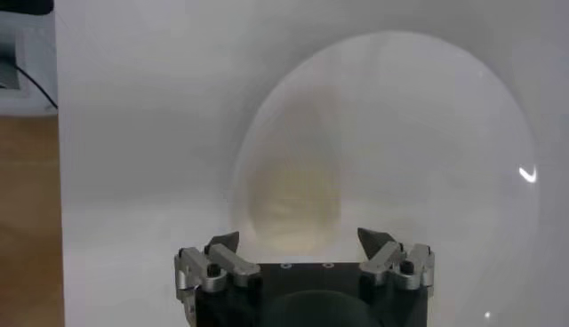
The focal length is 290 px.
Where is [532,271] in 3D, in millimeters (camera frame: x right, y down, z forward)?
(282, 118, 333)

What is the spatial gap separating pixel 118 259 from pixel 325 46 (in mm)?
263

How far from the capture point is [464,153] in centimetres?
30.2

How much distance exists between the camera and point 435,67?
0.928 feet

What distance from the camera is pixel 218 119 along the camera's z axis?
25.7 cm

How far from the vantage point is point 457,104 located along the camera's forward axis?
0.293 metres

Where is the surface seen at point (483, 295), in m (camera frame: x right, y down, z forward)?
(0.216, 0.139, 0.319)

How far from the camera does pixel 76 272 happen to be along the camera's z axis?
0.798 feet

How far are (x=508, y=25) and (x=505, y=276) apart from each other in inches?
10.77

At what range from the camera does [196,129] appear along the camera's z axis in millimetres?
255

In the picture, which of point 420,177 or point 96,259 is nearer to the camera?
point 96,259

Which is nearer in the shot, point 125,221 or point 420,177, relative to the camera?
point 125,221

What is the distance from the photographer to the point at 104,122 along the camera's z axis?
0.790 ft

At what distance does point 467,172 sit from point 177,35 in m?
0.311

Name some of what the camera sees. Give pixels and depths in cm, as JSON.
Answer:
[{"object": "bun", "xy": [293, 200], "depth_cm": 27.2}]

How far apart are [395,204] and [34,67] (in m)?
0.829

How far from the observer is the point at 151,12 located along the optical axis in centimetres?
24.3
